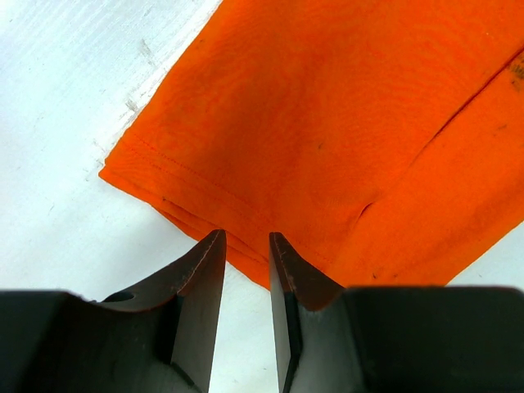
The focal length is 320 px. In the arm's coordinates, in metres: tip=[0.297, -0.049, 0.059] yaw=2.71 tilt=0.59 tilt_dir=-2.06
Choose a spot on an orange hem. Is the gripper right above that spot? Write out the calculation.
Orange hem: pixel (327, 123)
Where the gripper would land: (246, 210)
Offset right in the picture ≈ 0.044 m
Offset up in the picture ≈ 0.051 m
Picture right, in the arm's axes = (cos(yaw), sin(yaw)) = (cos(2.71), sin(2.71)) = (-0.908, 0.418)
Picture up, in the arm's axes = (-sin(yaw), cos(yaw)) = (-0.418, -0.908)
Move = offset right * picture right + offset up * picture up = 0.044 * (-0.908, 0.418) + 0.051 * (-0.418, -0.908) = (-0.061, -0.028) m
New position = tip + move = (0.297, -0.049) + (-0.061, -0.028) = (0.236, -0.077) m
Distance to move = sqrt((-0.061)^2 + (-0.028)^2) = 0.067 m
Lined up (within 0.02 m)? 0.067 >= 0.02, so no
